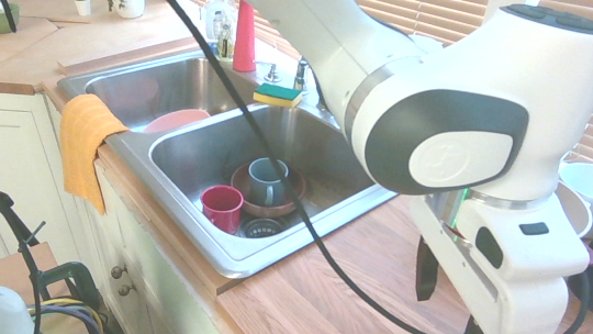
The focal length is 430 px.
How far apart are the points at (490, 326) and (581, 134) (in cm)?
17.1
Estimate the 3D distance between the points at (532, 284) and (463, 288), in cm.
8.0
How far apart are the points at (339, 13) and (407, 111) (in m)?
0.119
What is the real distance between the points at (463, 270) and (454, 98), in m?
0.200
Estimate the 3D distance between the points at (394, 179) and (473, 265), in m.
0.152
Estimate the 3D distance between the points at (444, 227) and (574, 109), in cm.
17.3
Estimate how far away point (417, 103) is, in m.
0.279
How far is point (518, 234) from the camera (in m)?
0.330
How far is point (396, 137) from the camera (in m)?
0.287
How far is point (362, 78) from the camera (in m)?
0.329
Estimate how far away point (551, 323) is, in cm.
33.5
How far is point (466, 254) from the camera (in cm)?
40.0
